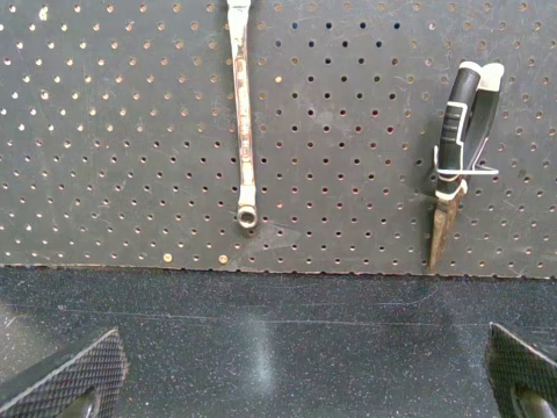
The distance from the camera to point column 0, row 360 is 27.9 cm.
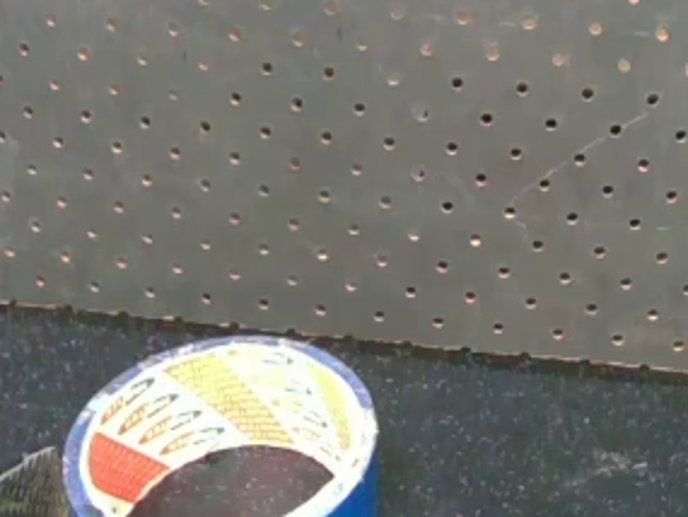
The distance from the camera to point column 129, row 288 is 37.7 cm.
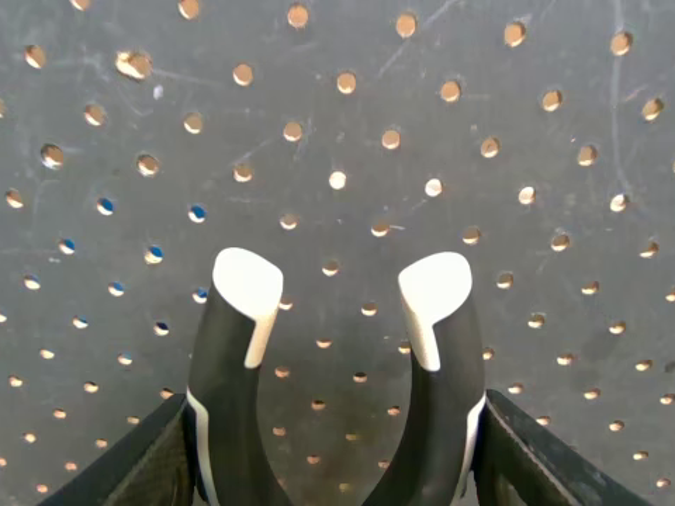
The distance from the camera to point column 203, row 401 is 7.9 cm.
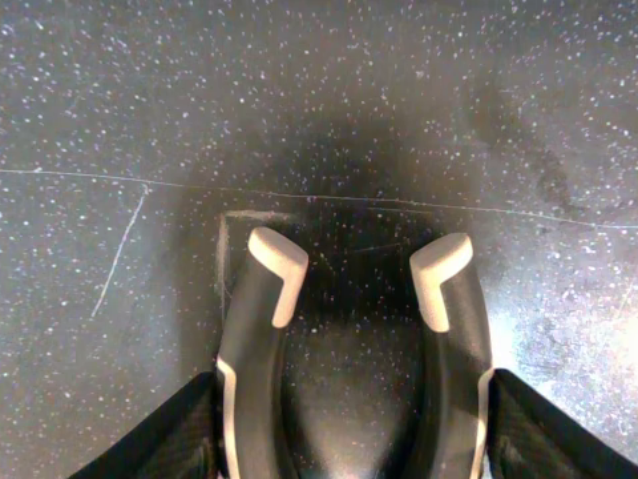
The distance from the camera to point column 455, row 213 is 9.5 cm.
